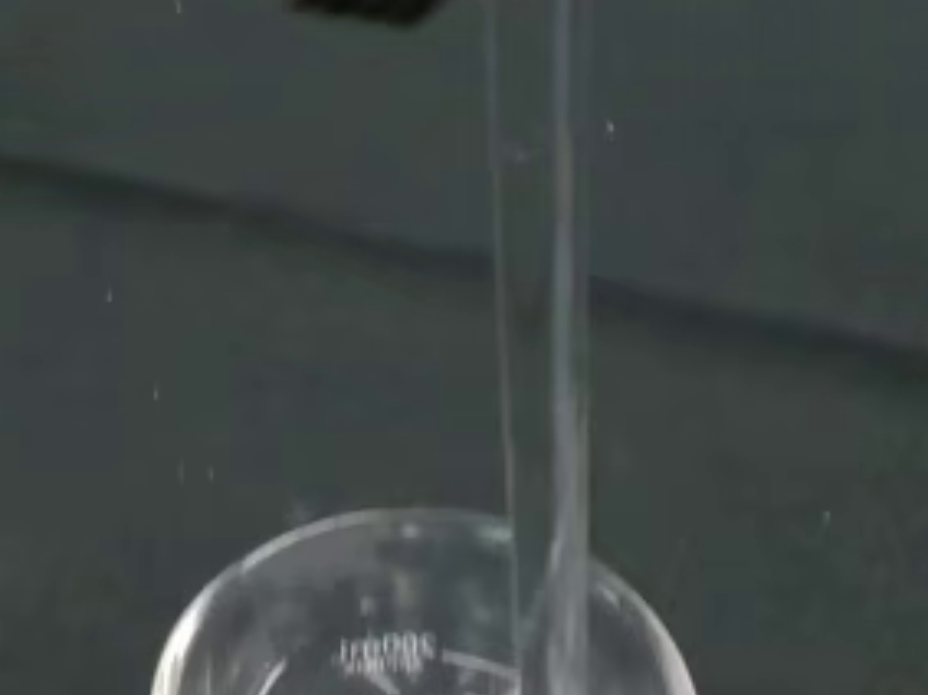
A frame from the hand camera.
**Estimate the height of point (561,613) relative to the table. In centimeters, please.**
8.9

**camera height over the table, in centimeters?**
29.7

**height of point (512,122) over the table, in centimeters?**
0.0

